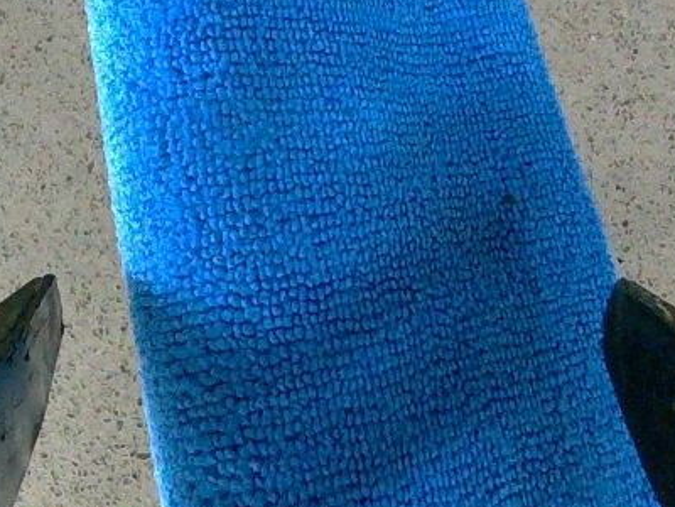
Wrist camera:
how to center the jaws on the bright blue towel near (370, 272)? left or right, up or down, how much right 0.7 centimeters / up 0.4 centimeters
